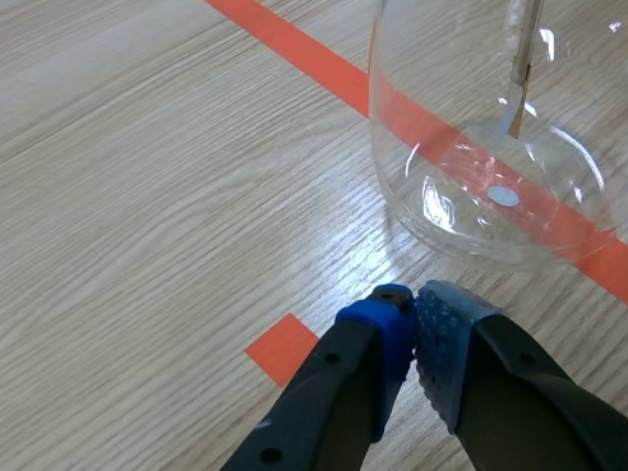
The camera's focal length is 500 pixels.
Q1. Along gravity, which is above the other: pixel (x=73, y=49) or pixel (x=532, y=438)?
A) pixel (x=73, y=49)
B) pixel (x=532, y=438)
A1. B

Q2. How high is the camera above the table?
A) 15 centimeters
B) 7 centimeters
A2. A

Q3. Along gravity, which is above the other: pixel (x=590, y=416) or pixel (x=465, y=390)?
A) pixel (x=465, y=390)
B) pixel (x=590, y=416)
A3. B

